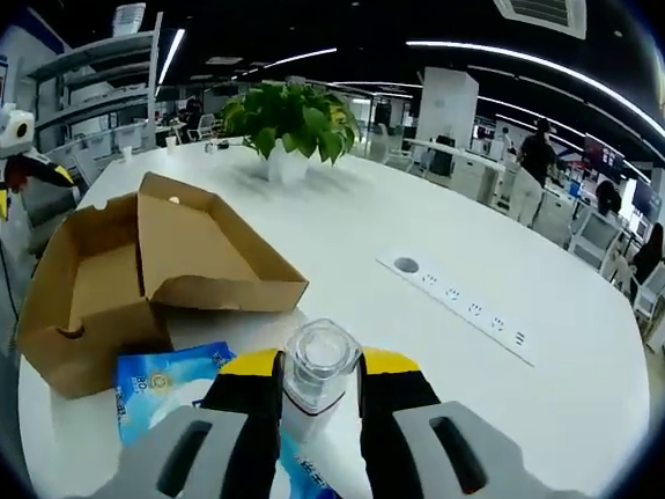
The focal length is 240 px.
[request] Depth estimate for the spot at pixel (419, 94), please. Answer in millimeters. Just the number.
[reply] 4760
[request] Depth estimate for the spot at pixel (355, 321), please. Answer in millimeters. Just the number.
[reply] 266
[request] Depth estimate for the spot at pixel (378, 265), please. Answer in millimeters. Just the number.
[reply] 362
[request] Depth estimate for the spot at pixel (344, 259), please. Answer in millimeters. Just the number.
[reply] 366
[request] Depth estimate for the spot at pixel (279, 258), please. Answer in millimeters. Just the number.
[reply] 279
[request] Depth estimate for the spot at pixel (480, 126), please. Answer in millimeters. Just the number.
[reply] 4834
